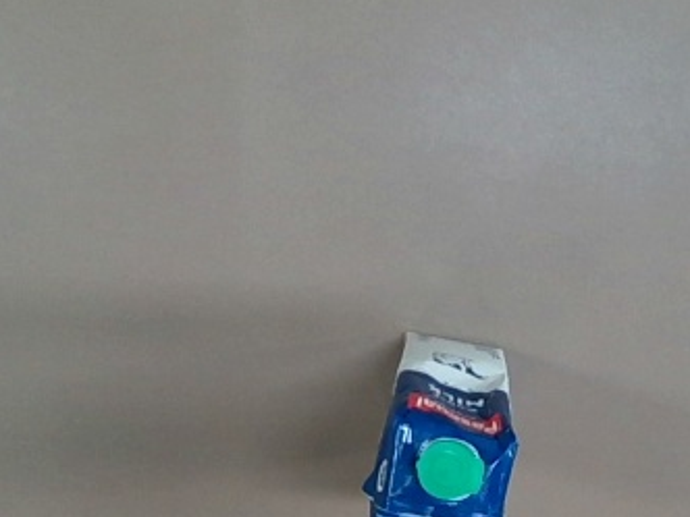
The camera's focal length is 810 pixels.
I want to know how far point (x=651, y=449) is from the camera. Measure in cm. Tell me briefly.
Seen from the camera, point (x=651, y=449) lies at a depth of 59.6 cm.
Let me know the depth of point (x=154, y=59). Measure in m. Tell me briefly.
Along the camera's viewing axis, point (x=154, y=59) is 0.610 m out.
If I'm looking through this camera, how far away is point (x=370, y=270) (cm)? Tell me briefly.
Measured from the camera, point (x=370, y=270) is 60.7 cm away.
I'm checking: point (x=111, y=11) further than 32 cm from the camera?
yes
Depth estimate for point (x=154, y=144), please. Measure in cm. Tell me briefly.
Measured from the camera, point (x=154, y=144) is 61.6 cm away.
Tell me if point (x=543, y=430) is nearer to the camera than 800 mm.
yes
